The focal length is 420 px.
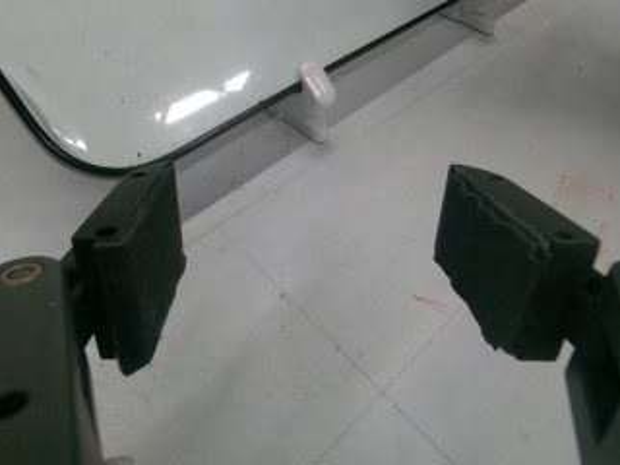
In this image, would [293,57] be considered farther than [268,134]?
No

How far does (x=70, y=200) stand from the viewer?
179 millimetres

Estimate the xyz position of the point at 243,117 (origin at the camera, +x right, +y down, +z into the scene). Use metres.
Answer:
(-0.028, -0.049, 0.176)

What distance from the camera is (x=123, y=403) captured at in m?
0.131

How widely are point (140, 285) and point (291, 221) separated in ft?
0.360

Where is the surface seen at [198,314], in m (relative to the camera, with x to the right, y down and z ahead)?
(-0.041, 0.030, 0.153)

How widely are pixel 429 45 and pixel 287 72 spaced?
0.457 feet

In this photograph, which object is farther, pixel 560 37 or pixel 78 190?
pixel 560 37

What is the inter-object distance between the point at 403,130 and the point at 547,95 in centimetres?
10.3

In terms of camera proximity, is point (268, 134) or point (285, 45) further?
point (268, 134)

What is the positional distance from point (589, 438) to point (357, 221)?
0.126 metres

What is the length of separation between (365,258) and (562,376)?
0.082m

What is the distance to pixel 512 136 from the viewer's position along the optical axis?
0.771 feet

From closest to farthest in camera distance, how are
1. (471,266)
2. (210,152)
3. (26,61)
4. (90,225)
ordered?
(90,225), (471,266), (26,61), (210,152)

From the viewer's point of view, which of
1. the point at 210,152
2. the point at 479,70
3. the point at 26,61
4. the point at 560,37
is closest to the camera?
the point at 26,61

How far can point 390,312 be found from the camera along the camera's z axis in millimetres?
163

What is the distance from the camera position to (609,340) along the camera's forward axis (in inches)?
2.71

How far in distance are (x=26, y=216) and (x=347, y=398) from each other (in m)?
0.151

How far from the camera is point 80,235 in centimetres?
7.3

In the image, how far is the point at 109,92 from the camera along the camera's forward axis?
14.6cm

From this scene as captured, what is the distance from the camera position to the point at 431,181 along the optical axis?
20.8 cm

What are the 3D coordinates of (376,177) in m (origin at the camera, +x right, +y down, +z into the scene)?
(0.032, -0.027, 0.205)

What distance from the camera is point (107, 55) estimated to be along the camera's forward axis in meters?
0.146
